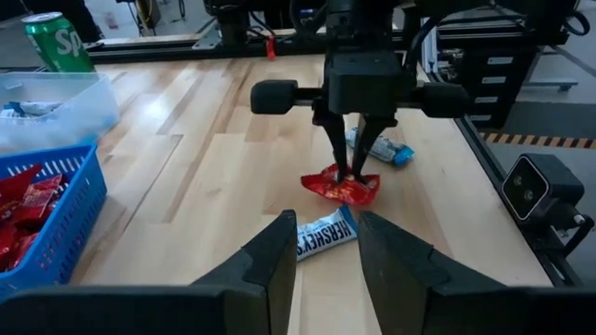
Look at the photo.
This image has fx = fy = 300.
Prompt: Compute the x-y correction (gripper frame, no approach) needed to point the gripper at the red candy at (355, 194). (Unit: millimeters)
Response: 41 millimeters right and 63 millimeters down.

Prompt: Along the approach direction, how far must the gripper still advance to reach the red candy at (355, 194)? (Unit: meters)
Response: 0.164 meters.

